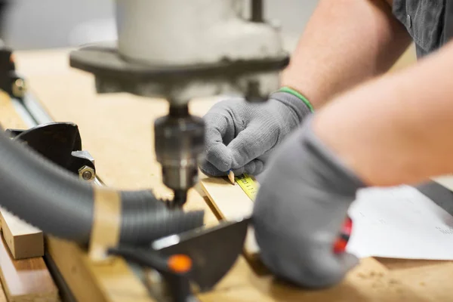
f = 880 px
Does the yellow tape measure measure less than 3cm from side to side? True or false?
True
What's the z-distance of the wooden plank at (231, 208) from the camera? Answer in a sentence.
The camera is 102cm from the wooden plank at (231, 208).
Tell me the distance between the gray work glove at (304, 211) and the wooden plank at (231, 208). Tell me briefly.
~23cm
Which is more close to camera, the yellow tape measure or the gray work glove at (304, 211)? Answer in a sentence.
I'd say the gray work glove.
